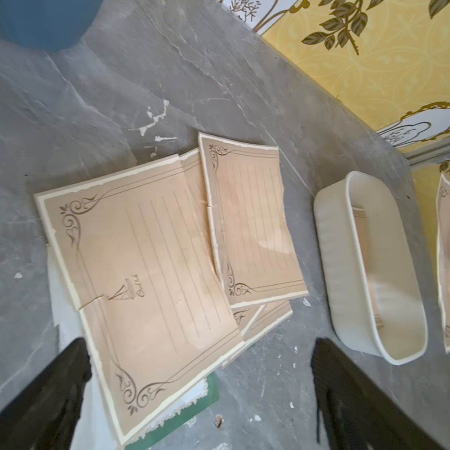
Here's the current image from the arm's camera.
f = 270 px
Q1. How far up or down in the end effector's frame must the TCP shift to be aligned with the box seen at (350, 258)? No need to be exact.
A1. 13 cm down.

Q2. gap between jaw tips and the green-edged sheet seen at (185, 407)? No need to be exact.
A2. 18 cm.

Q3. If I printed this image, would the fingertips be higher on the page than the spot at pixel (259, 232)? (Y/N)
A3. N.

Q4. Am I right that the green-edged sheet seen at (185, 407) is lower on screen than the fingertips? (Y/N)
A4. Y.

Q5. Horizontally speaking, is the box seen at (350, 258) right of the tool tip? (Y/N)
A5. Y.

